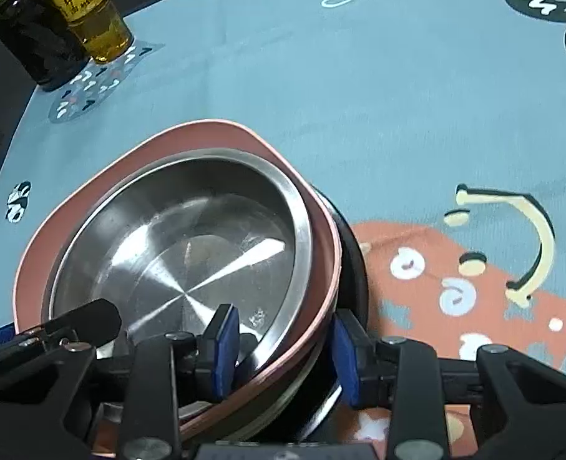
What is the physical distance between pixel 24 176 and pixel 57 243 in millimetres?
276

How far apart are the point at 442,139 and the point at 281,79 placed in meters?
0.142

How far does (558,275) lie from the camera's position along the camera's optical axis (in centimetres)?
20.2

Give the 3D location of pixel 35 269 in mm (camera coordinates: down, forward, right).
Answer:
(18, 182, -108)

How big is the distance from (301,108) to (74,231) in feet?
0.633

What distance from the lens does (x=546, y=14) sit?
0.298 m

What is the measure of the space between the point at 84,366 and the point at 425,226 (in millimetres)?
200

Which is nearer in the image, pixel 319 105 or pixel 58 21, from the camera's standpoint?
pixel 319 105

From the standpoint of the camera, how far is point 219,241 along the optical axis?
183 millimetres

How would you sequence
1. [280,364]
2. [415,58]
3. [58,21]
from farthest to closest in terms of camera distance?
[58,21], [415,58], [280,364]

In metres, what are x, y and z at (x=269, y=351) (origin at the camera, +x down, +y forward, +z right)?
(0.034, 0.126, -0.004)

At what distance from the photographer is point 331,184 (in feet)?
0.916

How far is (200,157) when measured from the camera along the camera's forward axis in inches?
7.08

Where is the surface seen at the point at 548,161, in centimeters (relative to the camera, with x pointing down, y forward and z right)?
(-3.8, 23.6, 15.4)

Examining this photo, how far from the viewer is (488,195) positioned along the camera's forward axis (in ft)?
0.785

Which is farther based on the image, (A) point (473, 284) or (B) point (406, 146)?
(B) point (406, 146)

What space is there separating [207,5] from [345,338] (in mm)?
452

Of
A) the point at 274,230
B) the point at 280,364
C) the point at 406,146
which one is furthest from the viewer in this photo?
the point at 406,146

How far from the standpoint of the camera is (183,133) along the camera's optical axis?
0.627 ft

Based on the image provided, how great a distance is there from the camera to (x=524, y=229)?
0.221 metres

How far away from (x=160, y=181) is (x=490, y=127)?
0.653 ft

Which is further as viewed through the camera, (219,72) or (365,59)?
(219,72)

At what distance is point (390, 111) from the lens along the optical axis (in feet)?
0.970
